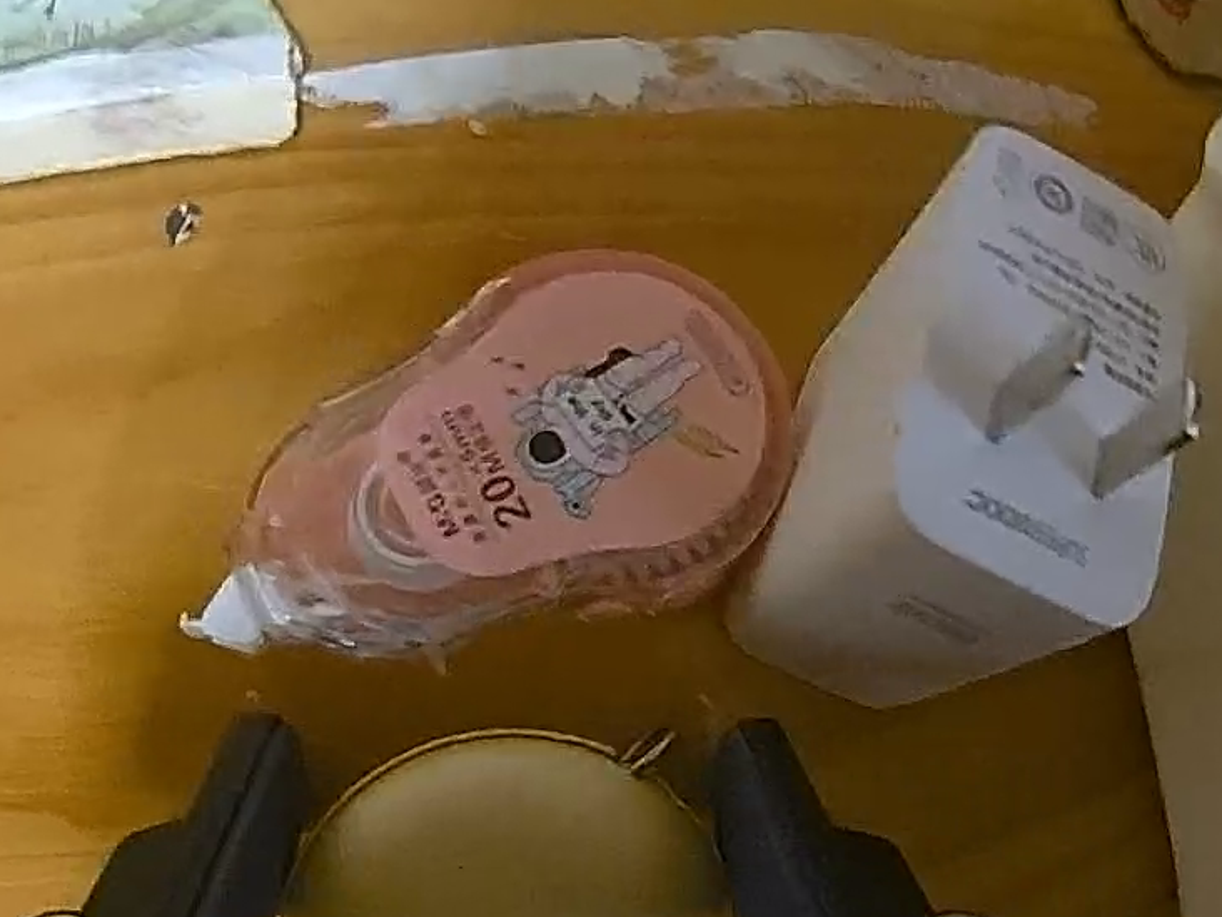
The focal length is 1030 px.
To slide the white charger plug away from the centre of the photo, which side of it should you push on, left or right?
left
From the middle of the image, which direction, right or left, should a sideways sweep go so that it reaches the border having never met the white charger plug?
left
